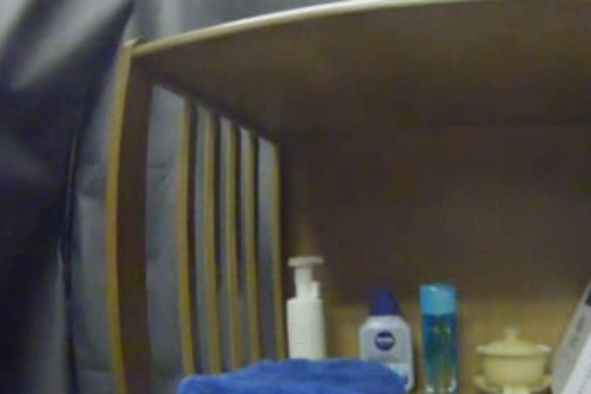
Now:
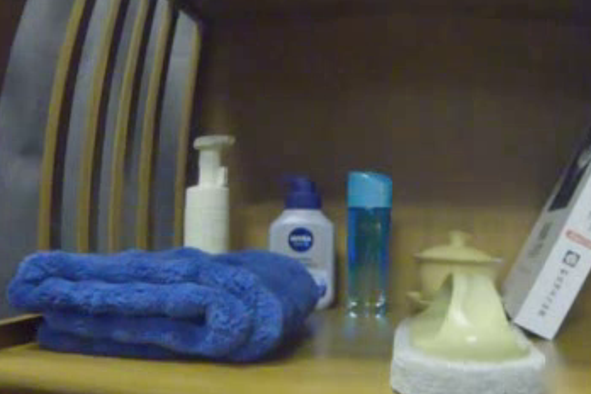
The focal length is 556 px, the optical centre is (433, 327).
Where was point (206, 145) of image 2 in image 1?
[299, 264]
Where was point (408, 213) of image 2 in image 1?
[470, 310]
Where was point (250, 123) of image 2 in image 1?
[330, 232]
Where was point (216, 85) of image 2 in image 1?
[297, 201]
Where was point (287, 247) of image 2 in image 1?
[374, 346]
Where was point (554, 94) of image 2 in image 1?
[586, 192]
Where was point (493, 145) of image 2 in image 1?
[537, 243]
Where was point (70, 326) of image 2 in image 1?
out of view
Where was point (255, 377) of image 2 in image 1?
out of view
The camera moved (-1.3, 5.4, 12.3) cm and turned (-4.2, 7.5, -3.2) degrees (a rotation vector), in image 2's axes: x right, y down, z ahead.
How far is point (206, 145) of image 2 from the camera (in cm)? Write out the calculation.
In image 1: (299, 264)
Lens distortion: too large to triangulate
Depth by eye ~ 45.7 cm
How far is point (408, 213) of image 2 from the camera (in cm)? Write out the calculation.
In image 1: (470, 310)
Lens distortion: too large to triangulate
Depth by eye ~ 55.7 cm
